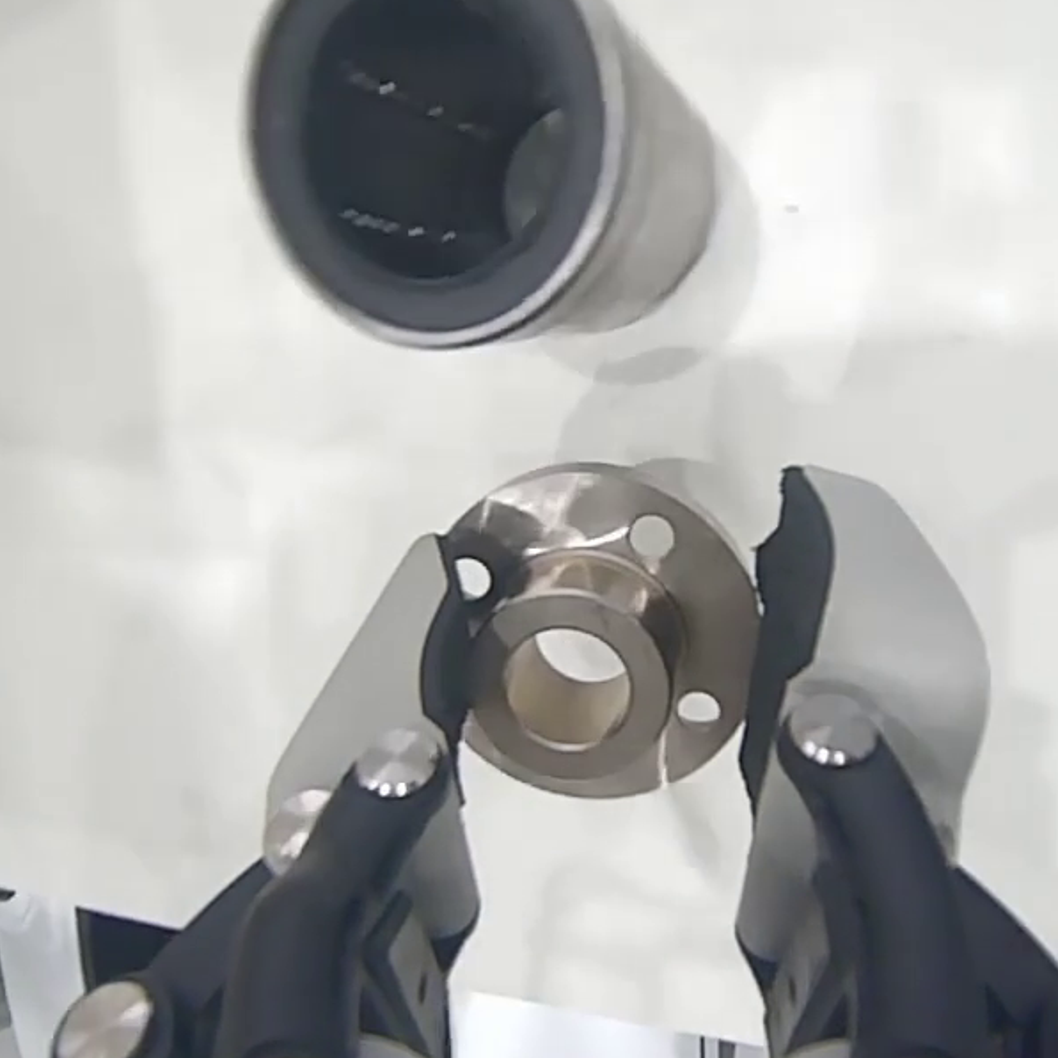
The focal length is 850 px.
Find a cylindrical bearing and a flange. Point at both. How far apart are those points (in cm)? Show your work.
Cylindrical bearing: at (471, 151), depth ≈ 14.3 cm
Flange: at (613, 606), depth ≈ 11.7 cm
Offset in the image plane ≈ 8.0 cm
Depth offset = 14.3 − 11.7 = 2.6 cm
Straight-line distance = √(offset in the image plane² + depth offset²) = √(8.0² + 2.6²) = 8.4 cm
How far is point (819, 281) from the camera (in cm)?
15.8
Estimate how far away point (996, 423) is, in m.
0.16
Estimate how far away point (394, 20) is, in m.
0.11
